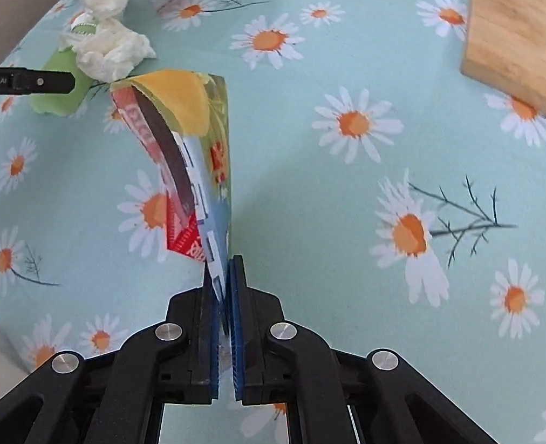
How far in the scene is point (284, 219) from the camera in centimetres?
18.3

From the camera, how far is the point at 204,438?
5.82 inches

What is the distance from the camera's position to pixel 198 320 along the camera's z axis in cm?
8.3

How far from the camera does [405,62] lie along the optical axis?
202mm

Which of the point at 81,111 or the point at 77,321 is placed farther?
the point at 81,111

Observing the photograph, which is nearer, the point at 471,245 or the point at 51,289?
the point at 471,245

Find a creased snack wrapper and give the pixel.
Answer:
(186, 155)

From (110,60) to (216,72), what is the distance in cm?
8.7

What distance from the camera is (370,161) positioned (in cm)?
18.4

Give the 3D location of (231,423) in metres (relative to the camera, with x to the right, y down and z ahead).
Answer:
(-0.017, 0.106, 0.149)

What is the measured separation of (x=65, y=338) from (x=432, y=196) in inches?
9.51

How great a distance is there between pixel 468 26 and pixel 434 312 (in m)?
0.200

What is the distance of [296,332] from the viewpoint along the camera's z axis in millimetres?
79

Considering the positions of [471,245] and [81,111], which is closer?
[471,245]

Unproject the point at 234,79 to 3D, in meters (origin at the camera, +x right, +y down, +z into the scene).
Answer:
(-0.025, -0.103, 0.224)

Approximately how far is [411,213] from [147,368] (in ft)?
0.498

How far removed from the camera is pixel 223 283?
3.83 inches

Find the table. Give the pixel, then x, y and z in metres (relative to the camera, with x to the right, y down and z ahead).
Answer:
[352, 203], at (0.044, -0.009, 0.178)

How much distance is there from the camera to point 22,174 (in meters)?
0.240
